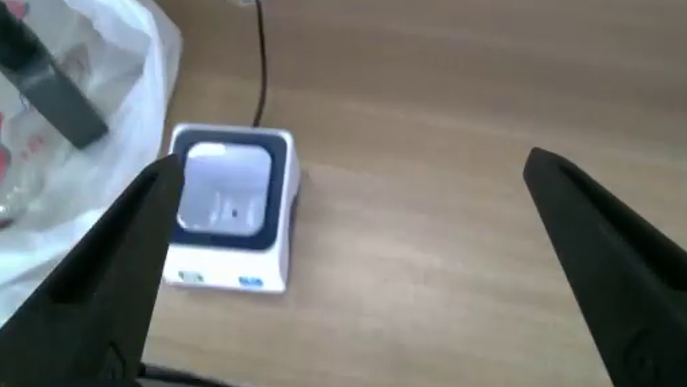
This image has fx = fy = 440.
Q1. i need the depth for the scanner
A1. Around 0.313 meters.

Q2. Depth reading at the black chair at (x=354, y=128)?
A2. I don't see a black chair.

